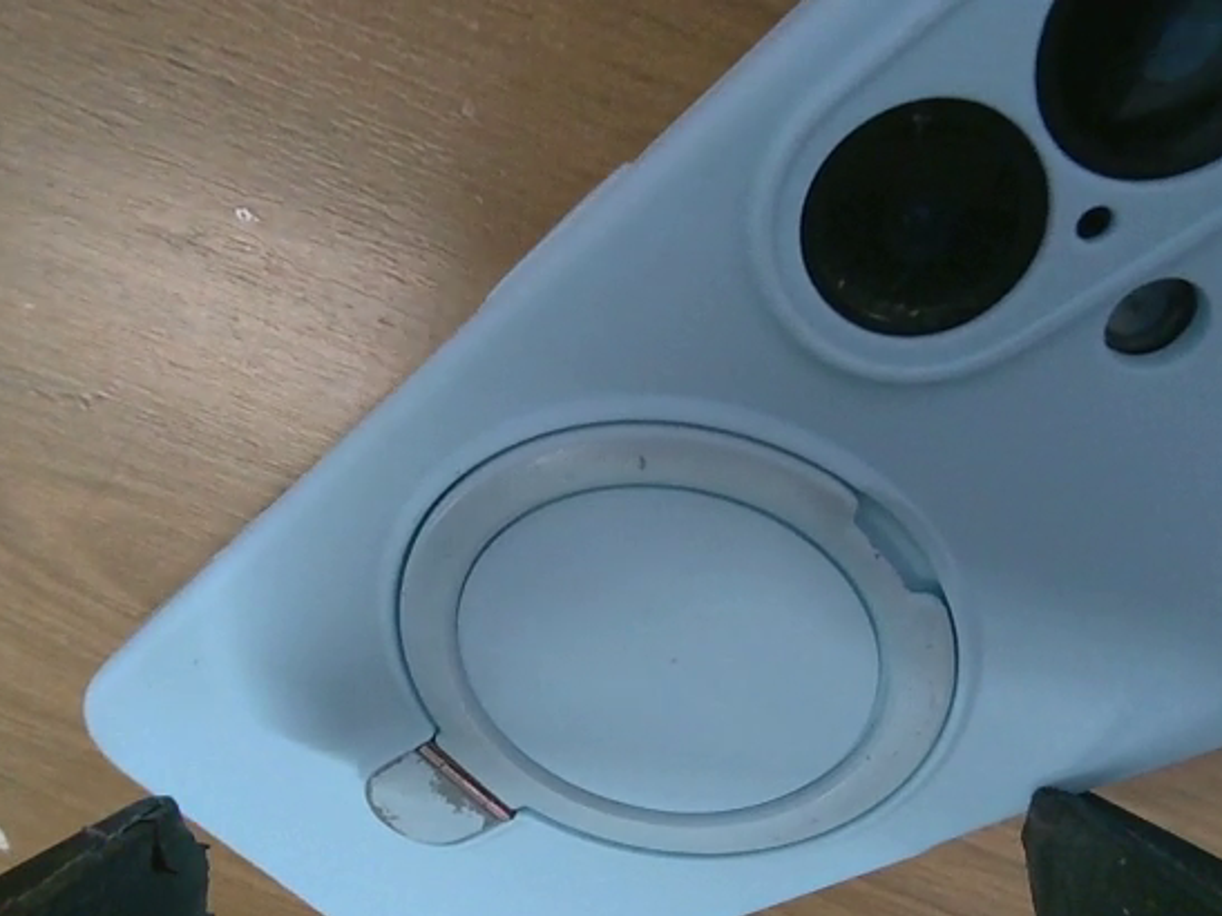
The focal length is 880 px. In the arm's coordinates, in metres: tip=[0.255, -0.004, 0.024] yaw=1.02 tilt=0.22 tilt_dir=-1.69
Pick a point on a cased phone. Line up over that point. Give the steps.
Cased phone: pixel (858, 492)
Where the gripper would land: (625, 799)
Offset right in the picture ≈ 0.021 m
Offset up in the picture ≈ 0.041 m
Picture right, in the arm's axes = (cos(yaw), sin(yaw)) = (cos(1.02), sin(1.02)) = (0.523, 0.852)
Picture up, in the arm's axes = (-sin(yaw), cos(yaw)) = (-0.852, 0.523)
Move = offset right × picture right + offset up × picture up = 0.021 × (0.523, 0.852) + 0.041 × (-0.852, 0.523) = (-0.024, 0.039) m
Goal = tip + move = (0.255, -0.004) + (-0.024, 0.039) = (0.231, 0.035) m
Length of the move = √((-0.024)² + 0.039²) = 0.046 m
Lined up to begin with (within 0.02 m)? 0.046 ≥ 0.02, so no
